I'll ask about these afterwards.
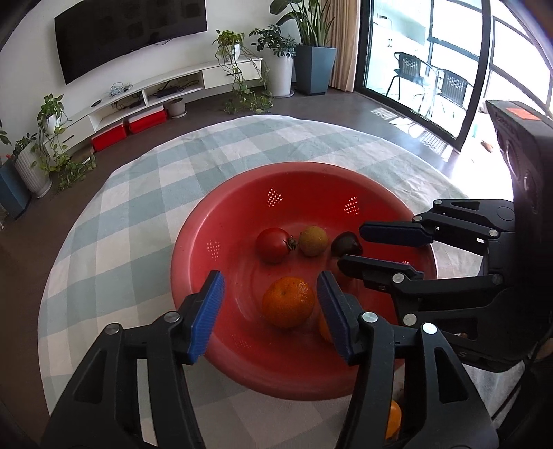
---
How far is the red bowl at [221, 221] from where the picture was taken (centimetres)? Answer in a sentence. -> The red bowl at [221, 221] sits 18.6 cm from the camera.
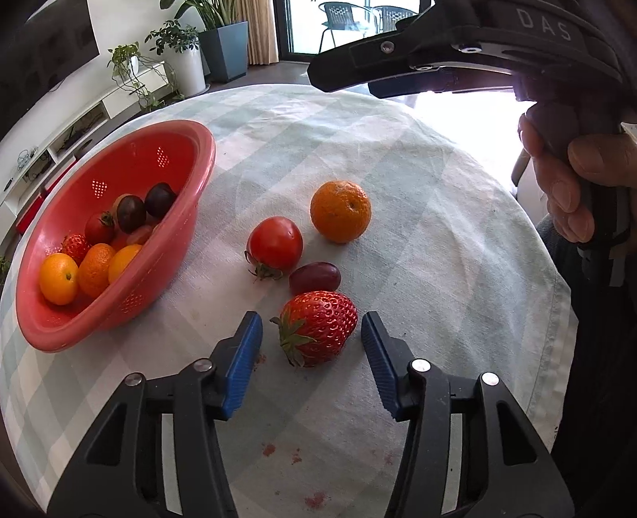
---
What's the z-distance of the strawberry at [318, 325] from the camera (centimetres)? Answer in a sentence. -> The distance from the camera to the strawberry at [318, 325] is 10.4 cm.
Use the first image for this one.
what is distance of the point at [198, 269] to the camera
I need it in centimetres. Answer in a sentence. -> Seen from the camera, the point at [198, 269] lies at a depth of 15.1 cm.
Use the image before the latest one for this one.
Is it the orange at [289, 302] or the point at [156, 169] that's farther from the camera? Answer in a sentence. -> Between the orange at [289, 302] and the point at [156, 169], the greater distance from the camera belongs to the point at [156, 169].
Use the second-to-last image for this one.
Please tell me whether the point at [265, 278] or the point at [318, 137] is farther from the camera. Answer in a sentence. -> Of the pair the point at [265, 278] and the point at [318, 137], the one farther out is the point at [318, 137].
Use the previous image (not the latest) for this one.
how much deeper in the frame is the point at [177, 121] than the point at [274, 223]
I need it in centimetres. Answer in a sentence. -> The front-to-back separation from the point at [274, 223] back to the point at [177, 121] is 135.9 cm.
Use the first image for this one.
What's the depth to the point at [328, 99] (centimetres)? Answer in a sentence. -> The range from the camera to the point at [328, 99] is 188.0 cm.
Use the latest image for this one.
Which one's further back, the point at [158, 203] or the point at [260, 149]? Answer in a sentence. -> Between the point at [158, 203] and the point at [260, 149], the one lying at greater depth is the point at [260, 149].
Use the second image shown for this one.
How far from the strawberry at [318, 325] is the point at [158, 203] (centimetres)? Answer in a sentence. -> In the real scene, the point at [158, 203] and the strawberry at [318, 325] are separated by 15.5 cm, point to point.
